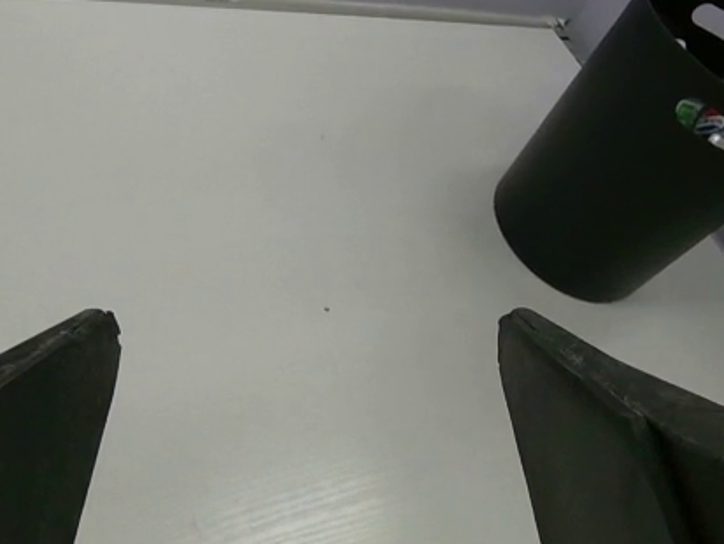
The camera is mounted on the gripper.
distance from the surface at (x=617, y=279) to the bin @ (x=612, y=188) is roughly 4.1 inches
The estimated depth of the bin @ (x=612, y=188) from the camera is 22.2 inches.
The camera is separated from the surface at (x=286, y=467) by 18.3 inches.
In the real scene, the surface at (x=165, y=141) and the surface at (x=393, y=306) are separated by 9.5 inches, point to point.
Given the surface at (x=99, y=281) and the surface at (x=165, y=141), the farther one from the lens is the surface at (x=165, y=141).
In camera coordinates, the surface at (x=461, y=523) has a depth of 19.3 inches.
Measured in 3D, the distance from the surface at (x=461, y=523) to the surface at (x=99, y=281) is 12.2 inches.
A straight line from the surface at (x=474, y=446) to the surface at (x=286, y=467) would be 5.9 inches long.
